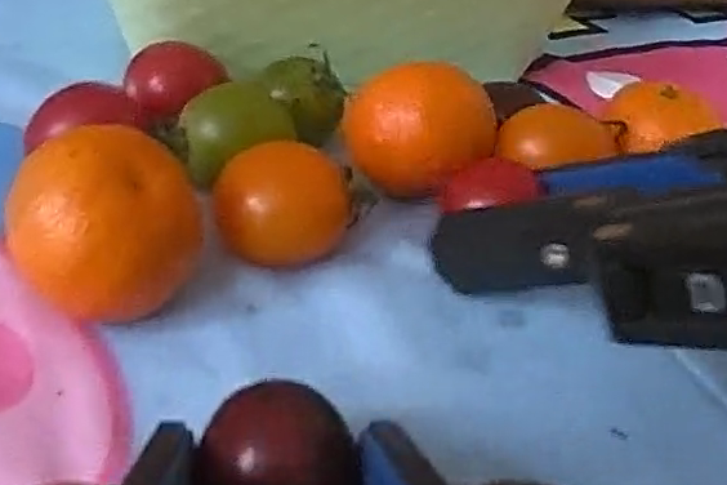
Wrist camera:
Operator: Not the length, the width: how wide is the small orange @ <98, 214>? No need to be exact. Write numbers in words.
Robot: Four centimetres
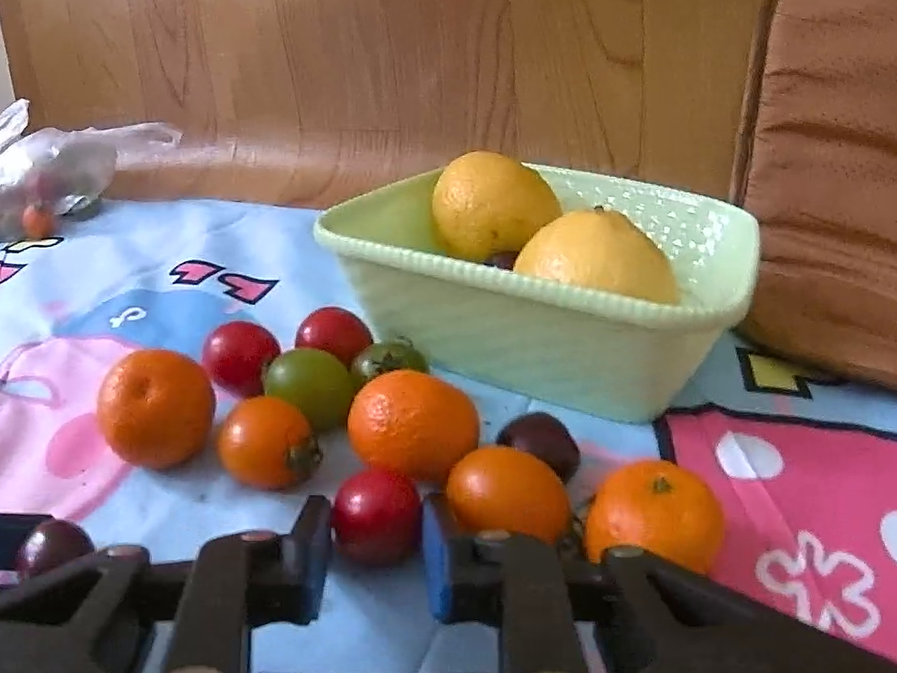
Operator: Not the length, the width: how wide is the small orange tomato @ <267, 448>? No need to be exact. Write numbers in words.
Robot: Three centimetres
